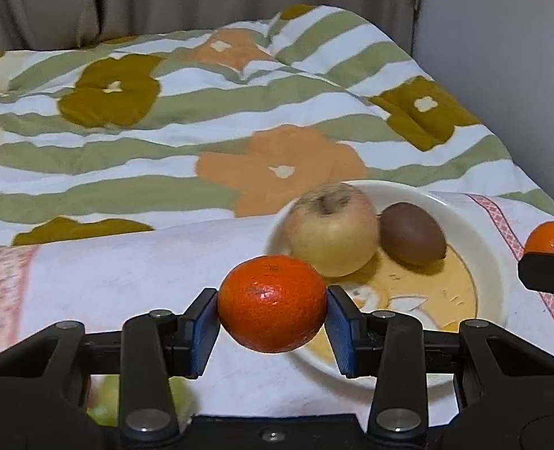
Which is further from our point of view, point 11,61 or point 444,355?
point 11,61

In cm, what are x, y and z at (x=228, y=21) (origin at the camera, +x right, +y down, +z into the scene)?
(-15.9, -65.8, 126.4)

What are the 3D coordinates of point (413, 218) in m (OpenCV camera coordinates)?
(0.114, -0.005, 0.343)

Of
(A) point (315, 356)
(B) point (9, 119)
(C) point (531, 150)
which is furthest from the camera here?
(C) point (531, 150)

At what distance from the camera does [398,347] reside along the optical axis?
9.1cm

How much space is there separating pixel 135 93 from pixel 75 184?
271 mm

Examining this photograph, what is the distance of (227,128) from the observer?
799 millimetres

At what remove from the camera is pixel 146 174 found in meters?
0.706

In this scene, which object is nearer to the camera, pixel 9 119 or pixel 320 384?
pixel 320 384

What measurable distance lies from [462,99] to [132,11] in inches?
41.55

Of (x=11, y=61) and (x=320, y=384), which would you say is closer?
(x=320, y=384)

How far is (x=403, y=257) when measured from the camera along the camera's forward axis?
0.342m

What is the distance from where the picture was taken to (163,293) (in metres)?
0.335

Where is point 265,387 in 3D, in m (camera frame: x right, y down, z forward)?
(-0.008, 0.113, 0.282)

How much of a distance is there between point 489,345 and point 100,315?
299 mm

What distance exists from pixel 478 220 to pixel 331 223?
0.189 metres

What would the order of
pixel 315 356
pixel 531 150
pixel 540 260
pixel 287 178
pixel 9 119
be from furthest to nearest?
pixel 531 150 → pixel 9 119 → pixel 287 178 → pixel 315 356 → pixel 540 260

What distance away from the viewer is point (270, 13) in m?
1.278

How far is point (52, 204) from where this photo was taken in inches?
26.65

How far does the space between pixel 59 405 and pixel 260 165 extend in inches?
27.02

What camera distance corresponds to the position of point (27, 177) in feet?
2.340

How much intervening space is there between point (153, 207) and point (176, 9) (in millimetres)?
847

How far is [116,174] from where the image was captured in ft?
2.334
